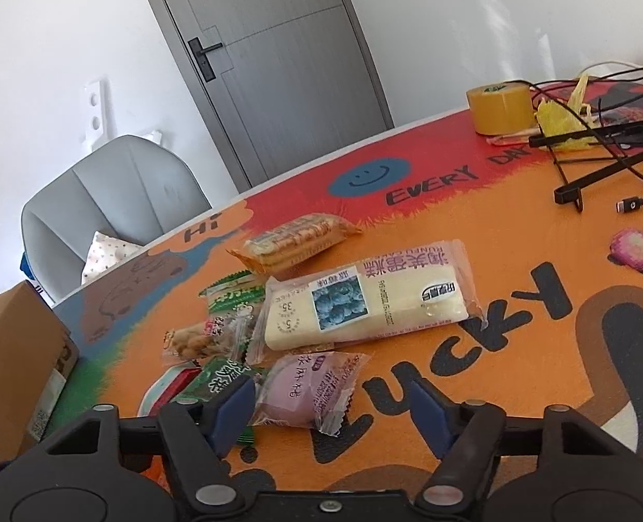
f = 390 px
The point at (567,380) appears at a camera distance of 0.151 m.
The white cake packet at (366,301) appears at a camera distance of 0.209 m.
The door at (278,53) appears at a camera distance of 1.640 m.
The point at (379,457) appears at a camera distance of 0.159 m.
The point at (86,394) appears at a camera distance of 0.280 m.
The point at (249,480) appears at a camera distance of 0.170 m.
